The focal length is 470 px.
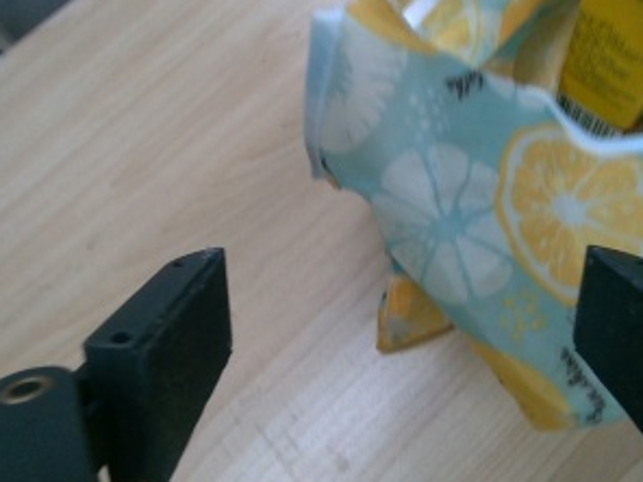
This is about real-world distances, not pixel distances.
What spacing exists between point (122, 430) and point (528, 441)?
0.578 feet

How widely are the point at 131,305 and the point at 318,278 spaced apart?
0.552 ft

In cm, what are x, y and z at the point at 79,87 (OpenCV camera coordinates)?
(-17.3, -11.0, 34.7)

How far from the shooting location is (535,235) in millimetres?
130

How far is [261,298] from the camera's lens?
0.247 meters

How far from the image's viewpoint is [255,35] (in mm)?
321

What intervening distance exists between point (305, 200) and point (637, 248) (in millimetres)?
176

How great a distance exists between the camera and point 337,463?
0.207 m

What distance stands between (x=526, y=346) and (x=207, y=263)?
95 mm

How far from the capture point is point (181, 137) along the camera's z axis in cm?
30.3

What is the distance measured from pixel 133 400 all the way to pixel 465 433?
0.552 ft

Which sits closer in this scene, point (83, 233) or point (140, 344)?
point (140, 344)

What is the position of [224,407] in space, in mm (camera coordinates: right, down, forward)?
(-47, 81, 230)

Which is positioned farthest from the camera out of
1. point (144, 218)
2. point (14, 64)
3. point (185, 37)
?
point (14, 64)

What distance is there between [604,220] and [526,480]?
12.2cm

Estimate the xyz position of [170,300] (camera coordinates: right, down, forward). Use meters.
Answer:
(-0.025, 0.010, 0.079)

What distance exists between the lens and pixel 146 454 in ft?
0.229

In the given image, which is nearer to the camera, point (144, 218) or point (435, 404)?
point (435, 404)

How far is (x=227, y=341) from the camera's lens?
98 mm

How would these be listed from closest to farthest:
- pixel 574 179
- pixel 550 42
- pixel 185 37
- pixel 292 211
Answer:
1. pixel 574 179
2. pixel 550 42
3. pixel 292 211
4. pixel 185 37

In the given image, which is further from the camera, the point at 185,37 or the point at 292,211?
the point at 185,37

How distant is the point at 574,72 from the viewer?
20.2 centimetres

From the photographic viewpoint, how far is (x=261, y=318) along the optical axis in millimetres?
243
